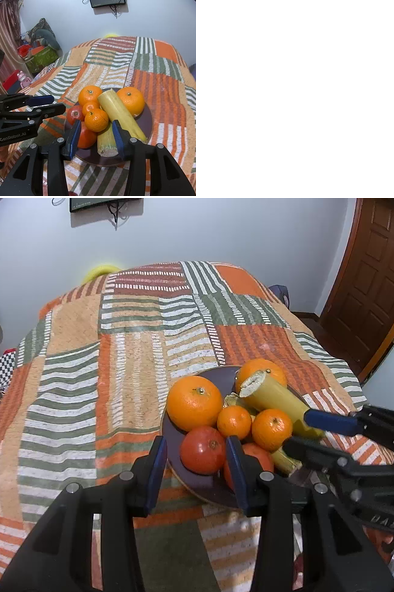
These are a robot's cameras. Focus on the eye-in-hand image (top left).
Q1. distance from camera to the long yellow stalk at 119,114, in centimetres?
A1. about 13.5 centimetres

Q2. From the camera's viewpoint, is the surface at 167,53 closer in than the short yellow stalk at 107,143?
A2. no

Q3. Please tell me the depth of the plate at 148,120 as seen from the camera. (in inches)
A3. about 6.4 inches

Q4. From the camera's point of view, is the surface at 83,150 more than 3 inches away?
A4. yes

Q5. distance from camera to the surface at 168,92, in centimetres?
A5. about 21.5 centimetres

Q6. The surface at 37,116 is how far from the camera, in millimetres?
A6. about 94 millimetres

